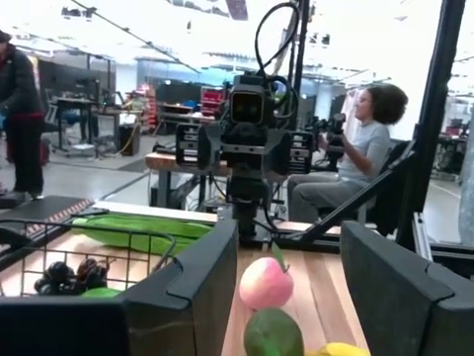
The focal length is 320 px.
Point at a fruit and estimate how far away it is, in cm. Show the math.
Position in the image: (274, 337)
Endpoints: (244, 332), (300, 332)
Span in the image = 300 - 244 = 56 px
Physical span ~ 6.6 cm
Depth = focal length * physical span / span in the image = 320 * 6.6 / 56 = 37.7 cm
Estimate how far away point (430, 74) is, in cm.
64.6
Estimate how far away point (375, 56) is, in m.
4.66
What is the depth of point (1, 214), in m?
2.74
